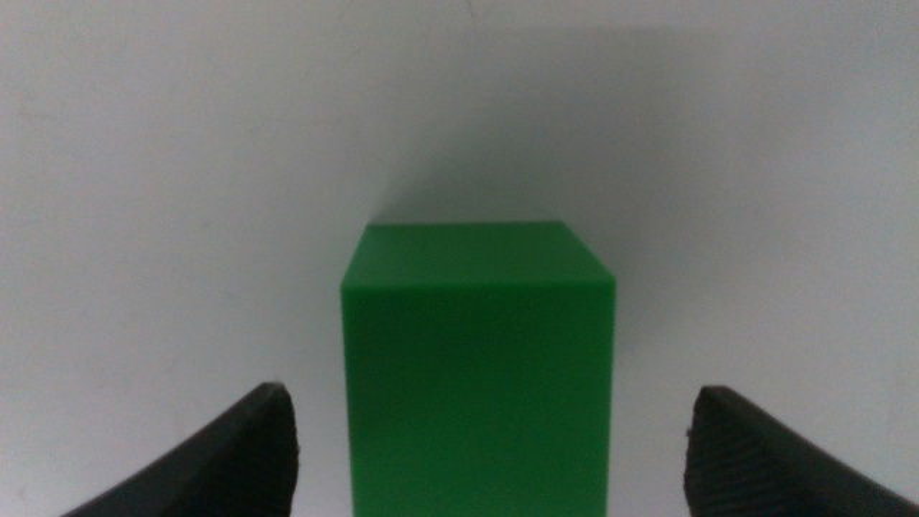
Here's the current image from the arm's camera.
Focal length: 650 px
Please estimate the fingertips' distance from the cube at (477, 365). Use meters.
0.016 m.

